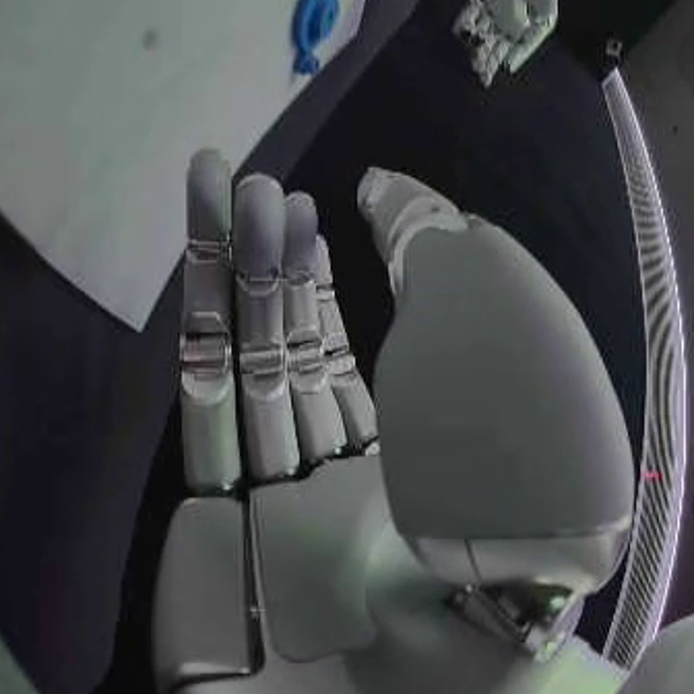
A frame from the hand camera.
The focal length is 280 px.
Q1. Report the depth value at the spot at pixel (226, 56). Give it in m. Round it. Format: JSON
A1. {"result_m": 0.13}

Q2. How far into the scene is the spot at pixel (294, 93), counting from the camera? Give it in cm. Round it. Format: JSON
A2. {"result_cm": 24}

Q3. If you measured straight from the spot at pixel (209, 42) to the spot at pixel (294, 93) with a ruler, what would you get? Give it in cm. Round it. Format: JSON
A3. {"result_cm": 15}

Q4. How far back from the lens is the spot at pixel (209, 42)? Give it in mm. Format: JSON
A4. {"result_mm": 110}

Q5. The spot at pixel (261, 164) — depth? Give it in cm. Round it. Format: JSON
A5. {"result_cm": 26}

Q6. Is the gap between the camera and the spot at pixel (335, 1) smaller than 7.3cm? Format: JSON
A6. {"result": false}

